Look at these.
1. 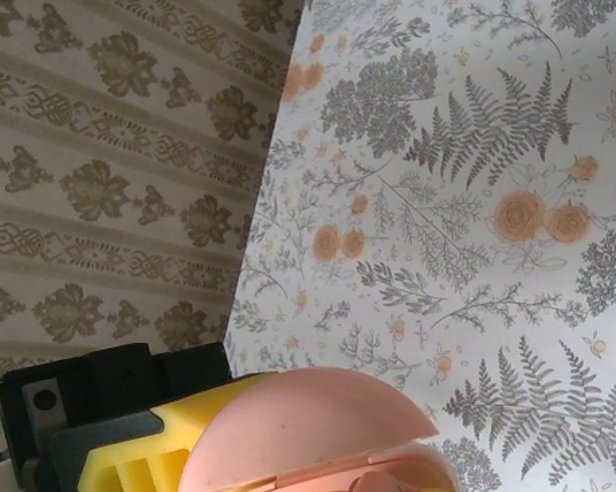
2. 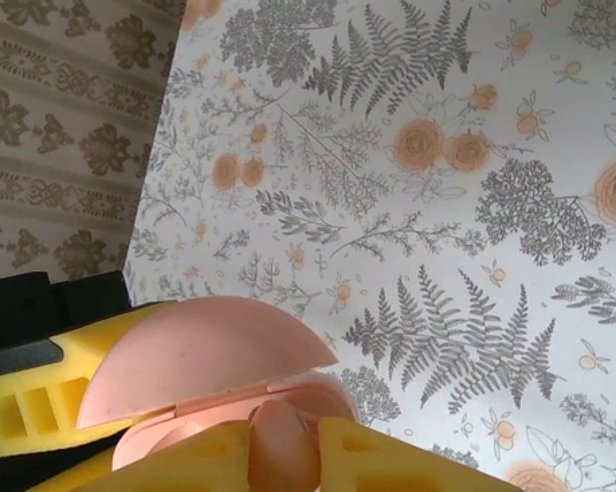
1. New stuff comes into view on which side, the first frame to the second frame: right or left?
right
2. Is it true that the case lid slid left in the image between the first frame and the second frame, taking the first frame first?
yes
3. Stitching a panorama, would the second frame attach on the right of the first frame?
yes
